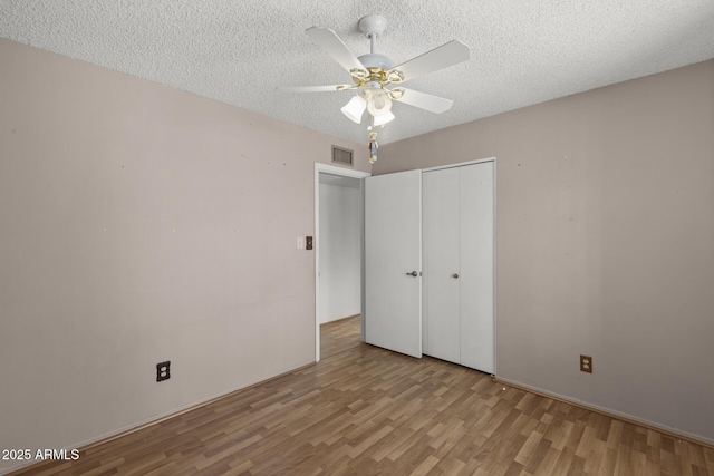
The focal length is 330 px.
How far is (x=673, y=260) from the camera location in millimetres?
2176

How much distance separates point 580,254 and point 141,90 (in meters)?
3.44

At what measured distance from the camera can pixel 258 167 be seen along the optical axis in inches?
115

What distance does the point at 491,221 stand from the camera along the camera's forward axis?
3.03 m

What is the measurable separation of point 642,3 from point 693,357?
2.11 metres

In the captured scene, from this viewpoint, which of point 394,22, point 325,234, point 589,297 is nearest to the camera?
point 394,22

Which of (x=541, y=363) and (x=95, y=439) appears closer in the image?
(x=95, y=439)

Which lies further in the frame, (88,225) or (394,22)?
(88,225)

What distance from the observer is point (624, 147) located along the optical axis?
7.73 ft

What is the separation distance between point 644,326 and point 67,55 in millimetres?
4129

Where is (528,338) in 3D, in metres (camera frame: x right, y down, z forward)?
(1.46, 0.86, 2.81)

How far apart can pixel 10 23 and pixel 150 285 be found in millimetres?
1601

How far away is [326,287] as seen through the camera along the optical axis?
5.03m

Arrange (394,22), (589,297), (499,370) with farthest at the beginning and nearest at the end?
(499,370) → (589,297) → (394,22)

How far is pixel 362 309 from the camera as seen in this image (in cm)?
403

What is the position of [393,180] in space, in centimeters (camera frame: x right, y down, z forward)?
(40, -65, 367)

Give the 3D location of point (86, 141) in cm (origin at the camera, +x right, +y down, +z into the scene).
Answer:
(-171, -61, 207)

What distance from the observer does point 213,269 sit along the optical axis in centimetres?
264

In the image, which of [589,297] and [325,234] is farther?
[325,234]

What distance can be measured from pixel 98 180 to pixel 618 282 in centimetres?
363

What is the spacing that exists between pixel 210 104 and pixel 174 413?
93.6 inches

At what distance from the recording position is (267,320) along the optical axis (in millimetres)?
2986

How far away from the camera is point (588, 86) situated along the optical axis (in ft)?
7.95
